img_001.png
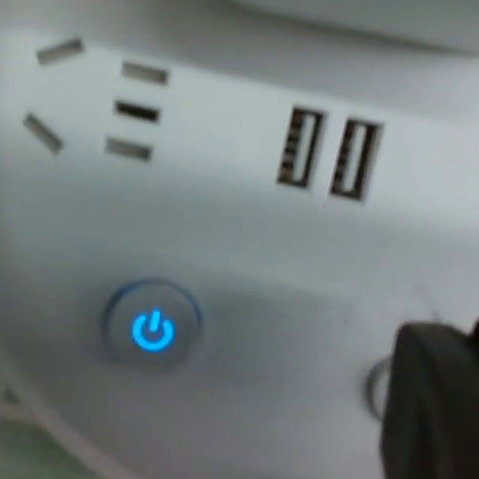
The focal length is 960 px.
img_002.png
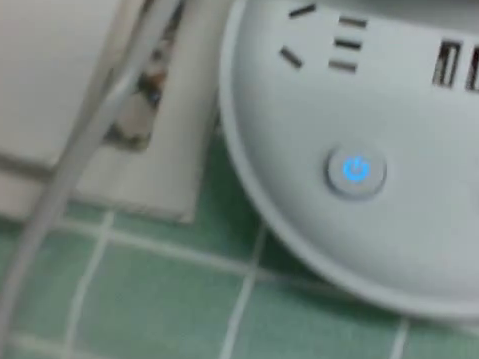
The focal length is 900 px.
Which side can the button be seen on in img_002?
Right
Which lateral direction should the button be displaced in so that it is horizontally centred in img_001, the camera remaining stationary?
Right
